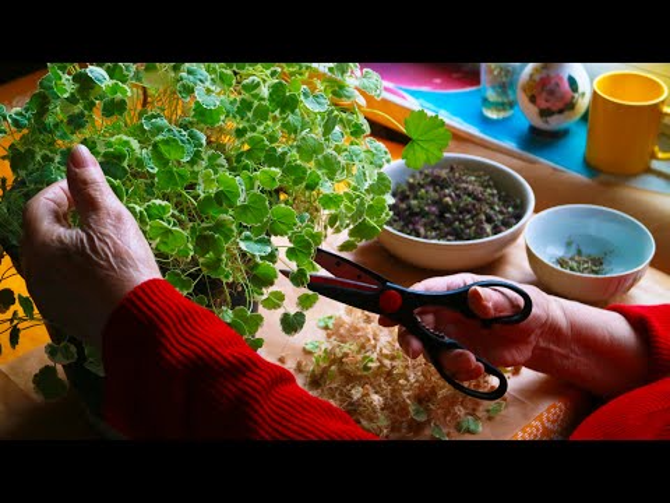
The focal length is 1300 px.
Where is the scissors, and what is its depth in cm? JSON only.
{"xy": [405, 305], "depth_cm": 108.7}
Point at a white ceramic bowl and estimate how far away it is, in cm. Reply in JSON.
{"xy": [466, 248], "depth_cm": 126.7}
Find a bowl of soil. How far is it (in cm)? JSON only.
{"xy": [455, 213], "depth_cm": 132.1}
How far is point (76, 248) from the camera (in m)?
0.992
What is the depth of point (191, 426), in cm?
99.5
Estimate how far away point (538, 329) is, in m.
1.159
